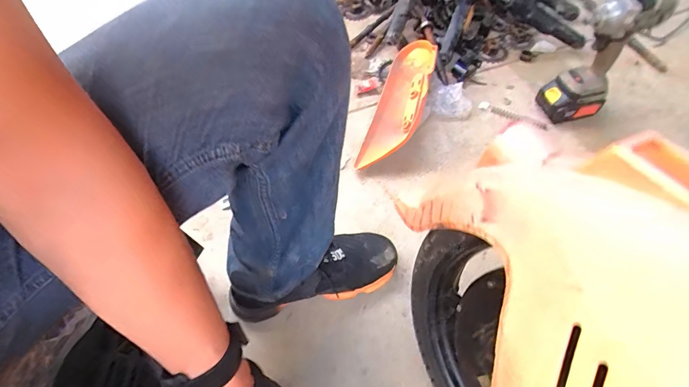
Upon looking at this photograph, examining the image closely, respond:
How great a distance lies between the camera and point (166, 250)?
25.7cm

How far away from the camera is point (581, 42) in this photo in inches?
36.60

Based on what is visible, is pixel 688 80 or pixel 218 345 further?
pixel 688 80

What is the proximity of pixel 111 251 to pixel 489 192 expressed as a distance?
28.1 centimetres

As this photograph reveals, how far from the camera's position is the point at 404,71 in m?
0.86

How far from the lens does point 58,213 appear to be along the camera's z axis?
0.718 ft

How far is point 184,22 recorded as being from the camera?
0.22m

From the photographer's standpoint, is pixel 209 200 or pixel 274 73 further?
pixel 209 200

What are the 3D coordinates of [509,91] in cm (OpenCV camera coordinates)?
(38.1, -23.6, 85.6)

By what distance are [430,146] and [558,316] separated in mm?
579

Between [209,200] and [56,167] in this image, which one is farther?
[209,200]

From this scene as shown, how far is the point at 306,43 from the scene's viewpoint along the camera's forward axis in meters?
0.23

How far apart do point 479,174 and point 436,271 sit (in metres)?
0.16

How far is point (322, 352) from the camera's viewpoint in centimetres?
56.8

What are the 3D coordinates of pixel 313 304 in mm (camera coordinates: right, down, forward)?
(-50, 180, 602)

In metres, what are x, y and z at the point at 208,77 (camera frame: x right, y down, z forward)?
(-0.083, -0.071, 0.228)

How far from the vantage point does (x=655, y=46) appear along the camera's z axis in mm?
940

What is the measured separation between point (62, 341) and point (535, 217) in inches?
18.37

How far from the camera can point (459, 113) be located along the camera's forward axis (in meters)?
0.81

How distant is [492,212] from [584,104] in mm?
622

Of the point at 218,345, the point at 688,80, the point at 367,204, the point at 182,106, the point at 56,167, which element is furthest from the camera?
the point at 688,80

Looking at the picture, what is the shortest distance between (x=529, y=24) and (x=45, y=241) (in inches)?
39.70

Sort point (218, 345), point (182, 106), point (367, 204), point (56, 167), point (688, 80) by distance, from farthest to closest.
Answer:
point (688, 80), point (367, 204), point (218, 345), point (182, 106), point (56, 167)
